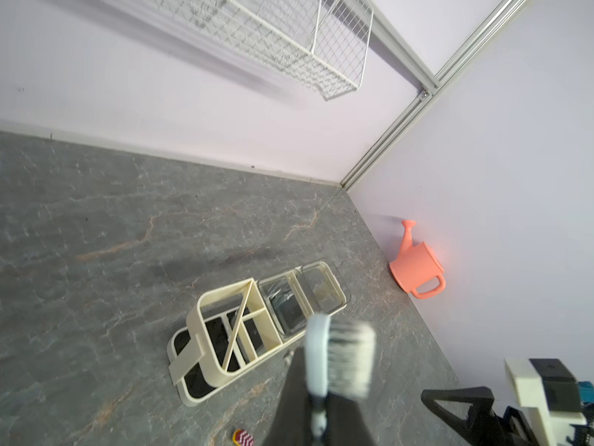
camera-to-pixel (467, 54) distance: 63 centimeters.
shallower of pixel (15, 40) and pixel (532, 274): Pixel (15, 40).
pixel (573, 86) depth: 52 centimeters.
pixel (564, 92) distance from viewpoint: 53 centimeters.
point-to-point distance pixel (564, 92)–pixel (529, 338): 54 centimeters.
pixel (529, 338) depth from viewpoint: 58 centimeters.
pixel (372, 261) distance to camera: 70 centimeters.
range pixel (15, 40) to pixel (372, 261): 75 centimeters.
